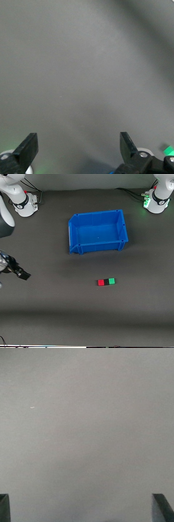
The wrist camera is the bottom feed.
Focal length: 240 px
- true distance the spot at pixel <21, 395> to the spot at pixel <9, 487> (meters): 0.197
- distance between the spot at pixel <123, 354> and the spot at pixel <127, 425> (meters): 0.131
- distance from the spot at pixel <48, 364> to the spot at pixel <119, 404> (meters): 0.146
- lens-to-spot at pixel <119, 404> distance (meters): 0.439
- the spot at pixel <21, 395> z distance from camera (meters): 0.442
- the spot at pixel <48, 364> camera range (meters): 0.422
